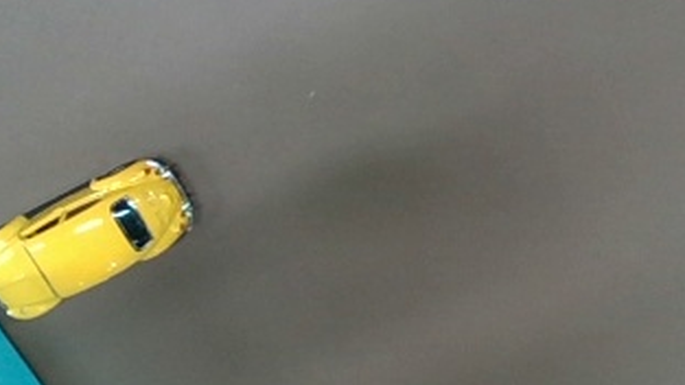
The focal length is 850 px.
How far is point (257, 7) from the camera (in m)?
0.40
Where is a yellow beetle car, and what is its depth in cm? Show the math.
Pixel: (128, 215)
Edges: (63, 196), (107, 281)
Size in pixels = sqrt((107 - 63)**2 + (281 - 196)**2) = 96 px
Real size ~ 4.6 cm
Depth = focal length * real size / size in pixels = 850 * 4.6 / 96 = 40.7 cm
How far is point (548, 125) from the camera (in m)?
0.42
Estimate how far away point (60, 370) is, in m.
0.45
